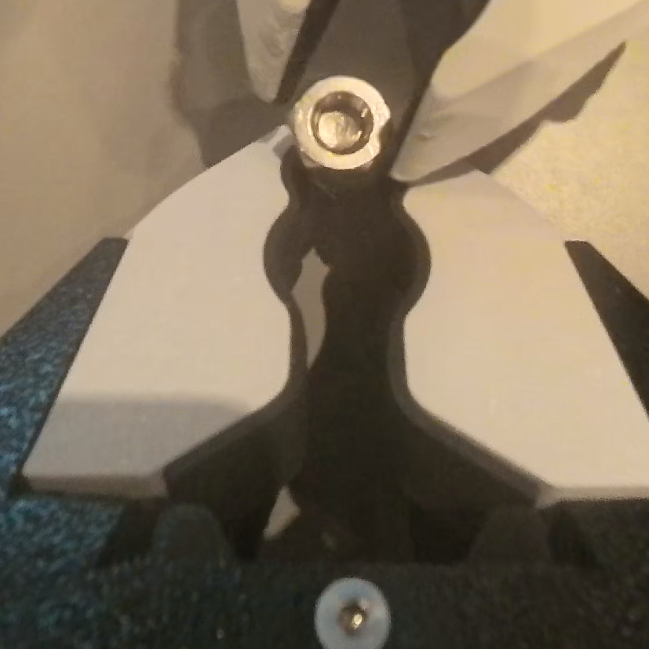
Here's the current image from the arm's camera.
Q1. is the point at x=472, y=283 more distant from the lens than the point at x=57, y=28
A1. No

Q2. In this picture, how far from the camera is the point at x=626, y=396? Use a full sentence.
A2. Measured from the camera, the point at x=626, y=396 is 2.9 inches away.

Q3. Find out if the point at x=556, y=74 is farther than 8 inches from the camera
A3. No

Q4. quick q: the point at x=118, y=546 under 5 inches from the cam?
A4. Yes

